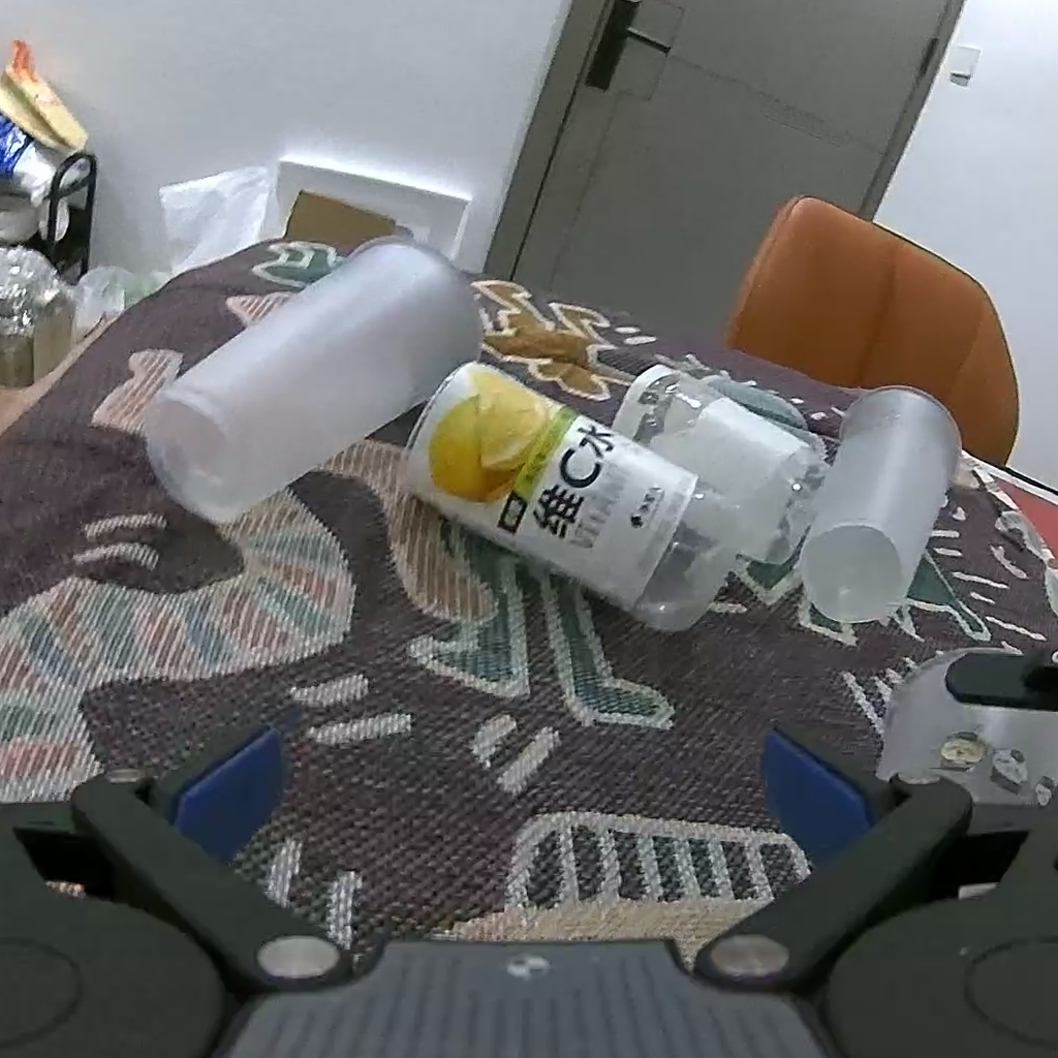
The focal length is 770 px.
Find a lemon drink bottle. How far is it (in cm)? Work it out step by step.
Location: (534, 476)
Edges: (423, 414), (724, 578)
Span in the image = sqrt((724 - 423)^2 + (578 - 414)^2) = 343 px
Real span ≈ 13.0 cm
Depth = focal length * real span / span in the image = 770 * 13.0 / 343 = 29.2 cm
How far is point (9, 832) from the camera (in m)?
0.070
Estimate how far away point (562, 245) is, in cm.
169.1
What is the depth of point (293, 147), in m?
1.502
